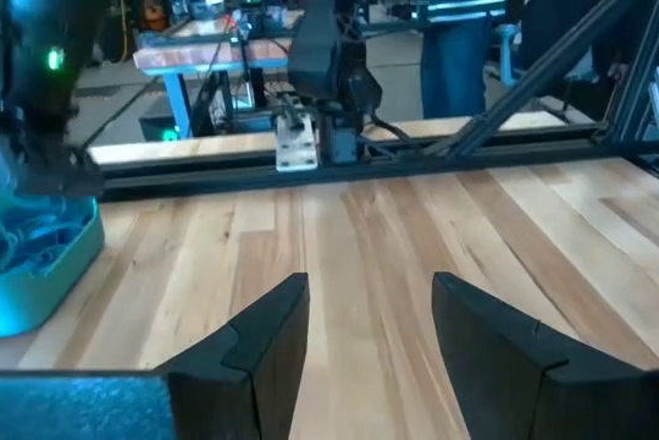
Right or left: which way to slide the gripper toward the teal basket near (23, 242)?
Answer: Left
Advance the TCP 17 cm along its approach direction: would it remain short of the teal basket? Write 1 for yes and 0 for no.
Answer: 1
